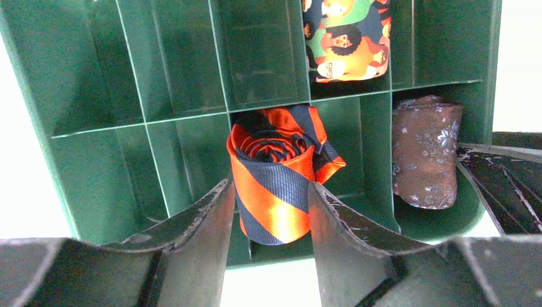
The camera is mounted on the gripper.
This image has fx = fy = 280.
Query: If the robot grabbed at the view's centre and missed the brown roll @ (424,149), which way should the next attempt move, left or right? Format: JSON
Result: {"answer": "right"}
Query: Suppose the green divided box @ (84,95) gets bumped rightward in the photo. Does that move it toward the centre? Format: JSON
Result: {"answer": "yes"}
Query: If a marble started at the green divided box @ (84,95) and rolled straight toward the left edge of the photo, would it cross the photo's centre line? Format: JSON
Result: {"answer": "no"}
